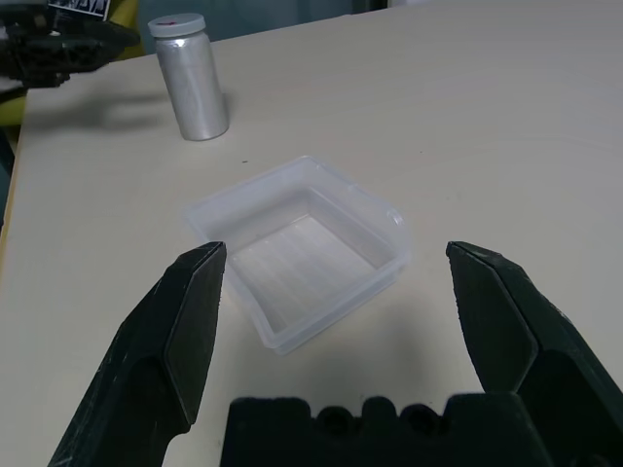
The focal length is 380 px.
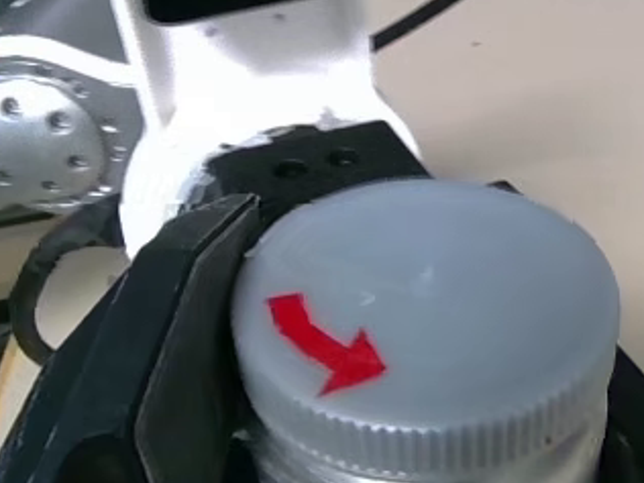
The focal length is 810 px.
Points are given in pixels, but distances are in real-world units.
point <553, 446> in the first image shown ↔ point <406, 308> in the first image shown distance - 14.2 centimeters
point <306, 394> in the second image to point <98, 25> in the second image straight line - 15.6 centimeters
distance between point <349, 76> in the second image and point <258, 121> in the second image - 2.2 centimeters
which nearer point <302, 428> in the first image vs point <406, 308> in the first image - point <302, 428> in the first image
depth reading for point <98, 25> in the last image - 21.5 centimeters
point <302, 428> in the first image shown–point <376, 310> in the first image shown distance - 16.3 centimeters
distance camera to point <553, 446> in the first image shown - 7.3 centimeters
